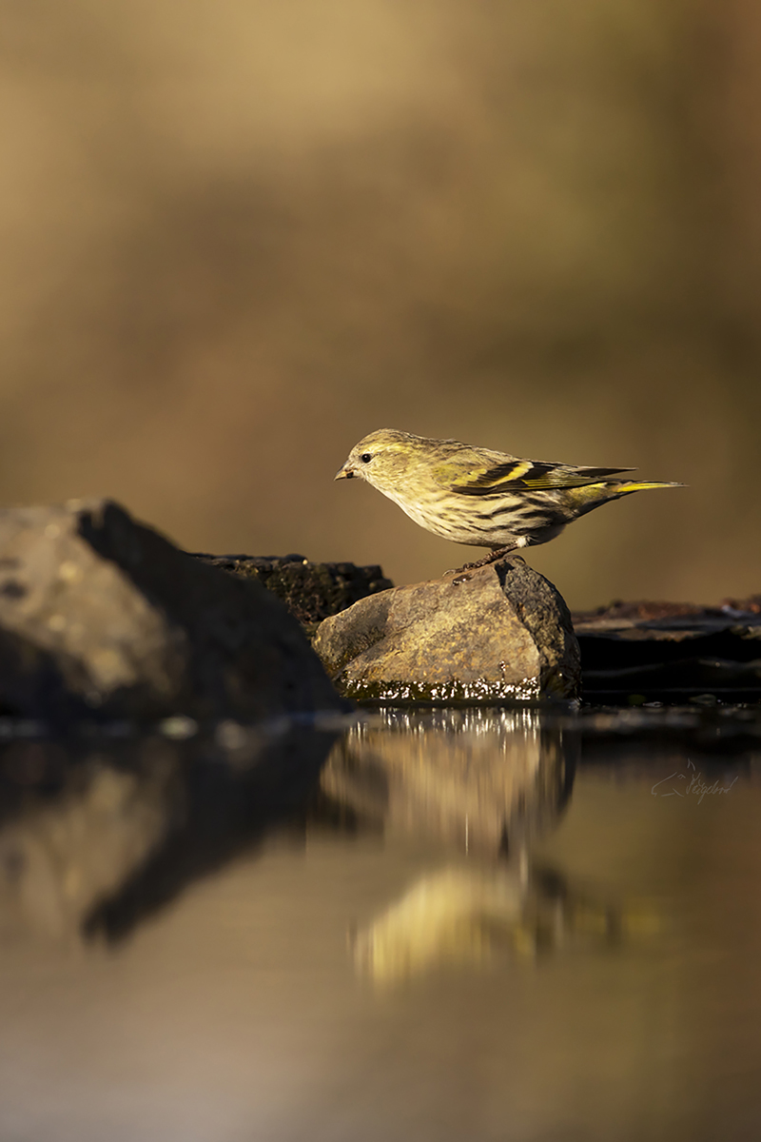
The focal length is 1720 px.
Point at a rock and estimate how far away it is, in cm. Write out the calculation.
Position in the image: (456, 639)
Opposite edges: (316, 649), (572, 633)
Size in pixels = sqrt((572 - 316)^2 + (649 - 633)^2) = 256 px
Real size ≈ 8.8 cm
Depth = focal length * real size / size in pixels = 1720 * 8.8 / 256 = 59.1 cm
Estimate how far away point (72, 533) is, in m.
0.490
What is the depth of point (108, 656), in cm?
47.8
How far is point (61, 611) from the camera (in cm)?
48.0
